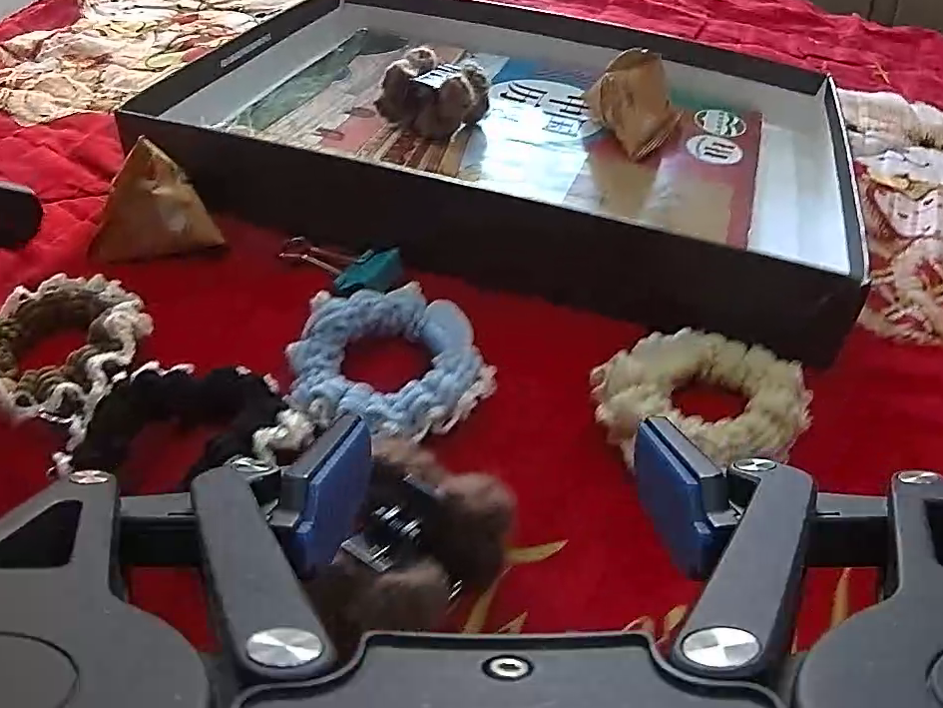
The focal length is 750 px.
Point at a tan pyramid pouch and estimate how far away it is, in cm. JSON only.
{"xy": [633, 102], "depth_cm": 36.3}
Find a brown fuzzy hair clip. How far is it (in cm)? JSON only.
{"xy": [431, 87], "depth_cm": 35.6}
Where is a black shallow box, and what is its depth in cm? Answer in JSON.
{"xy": [588, 259], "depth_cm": 26.3}
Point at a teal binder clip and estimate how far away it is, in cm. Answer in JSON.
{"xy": [367, 269], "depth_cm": 27.8}
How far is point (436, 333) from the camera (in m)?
0.244
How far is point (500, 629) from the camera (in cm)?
17.1
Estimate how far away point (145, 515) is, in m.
0.079
